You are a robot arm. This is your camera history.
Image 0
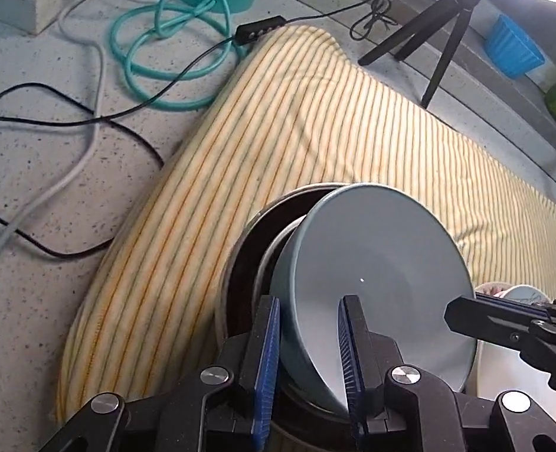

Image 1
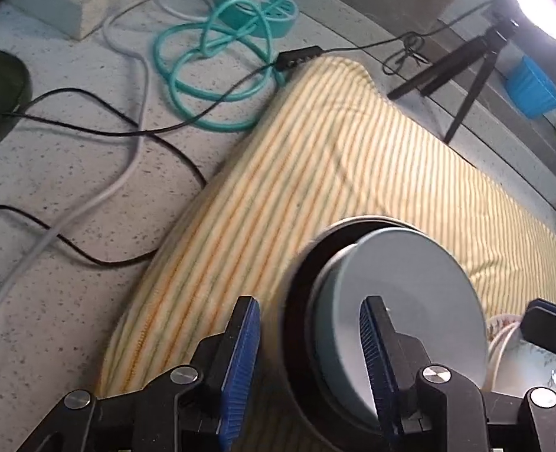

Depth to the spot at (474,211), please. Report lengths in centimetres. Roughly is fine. 38 cm
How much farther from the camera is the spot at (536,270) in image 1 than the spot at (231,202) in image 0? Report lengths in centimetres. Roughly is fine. 14 cm
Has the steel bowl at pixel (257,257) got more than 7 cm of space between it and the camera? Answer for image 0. yes
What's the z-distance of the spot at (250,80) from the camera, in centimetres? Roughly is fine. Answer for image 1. 37 cm
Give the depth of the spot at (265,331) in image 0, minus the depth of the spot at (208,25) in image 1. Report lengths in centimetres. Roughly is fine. -21 cm
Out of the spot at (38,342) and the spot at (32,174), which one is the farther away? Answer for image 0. the spot at (32,174)
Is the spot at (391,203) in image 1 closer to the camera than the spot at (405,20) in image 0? yes
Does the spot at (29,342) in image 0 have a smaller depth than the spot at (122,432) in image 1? no
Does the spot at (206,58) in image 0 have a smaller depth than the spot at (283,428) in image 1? no
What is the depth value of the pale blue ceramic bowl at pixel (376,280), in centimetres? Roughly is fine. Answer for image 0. 18 cm
